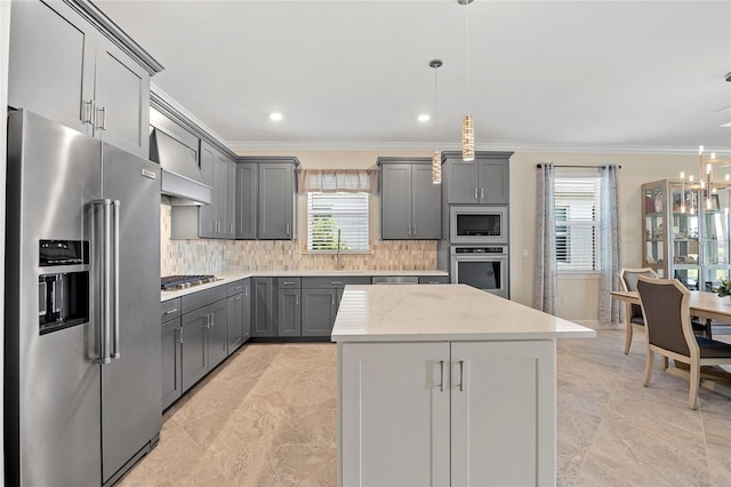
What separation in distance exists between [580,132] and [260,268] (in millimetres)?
4671

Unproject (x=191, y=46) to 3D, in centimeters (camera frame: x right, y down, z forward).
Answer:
(-130, -147, 272)

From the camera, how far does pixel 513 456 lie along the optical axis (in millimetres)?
1530

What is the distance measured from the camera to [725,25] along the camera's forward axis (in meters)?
2.47

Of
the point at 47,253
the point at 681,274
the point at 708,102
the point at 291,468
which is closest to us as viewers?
the point at 47,253

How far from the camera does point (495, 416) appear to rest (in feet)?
5.02

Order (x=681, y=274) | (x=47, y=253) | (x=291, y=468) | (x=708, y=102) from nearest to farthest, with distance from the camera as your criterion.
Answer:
1. (x=47, y=253)
2. (x=291, y=468)
3. (x=708, y=102)
4. (x=681, y=274)

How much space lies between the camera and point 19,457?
1.39 meters

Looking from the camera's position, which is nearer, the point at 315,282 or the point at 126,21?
the point at 126,21

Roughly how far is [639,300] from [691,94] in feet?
6.85

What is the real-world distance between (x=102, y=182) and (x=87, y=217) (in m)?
0.20

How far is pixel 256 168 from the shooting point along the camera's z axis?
16.0 feet

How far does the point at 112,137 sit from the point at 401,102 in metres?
2.62

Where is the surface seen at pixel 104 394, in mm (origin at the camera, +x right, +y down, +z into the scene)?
(-1288, 747, 1799)

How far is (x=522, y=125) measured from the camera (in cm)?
448

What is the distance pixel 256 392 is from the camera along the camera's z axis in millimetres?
3102

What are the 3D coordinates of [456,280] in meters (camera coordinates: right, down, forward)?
(1.16, 0.47, 4.64)

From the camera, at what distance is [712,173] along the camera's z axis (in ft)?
10.0

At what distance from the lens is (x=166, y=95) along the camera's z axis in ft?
11.7

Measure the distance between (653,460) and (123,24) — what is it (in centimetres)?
431

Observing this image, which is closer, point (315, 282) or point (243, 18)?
point (243, 18)

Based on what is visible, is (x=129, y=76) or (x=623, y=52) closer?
(x=129, y=76)

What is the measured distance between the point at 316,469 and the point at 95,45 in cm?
259
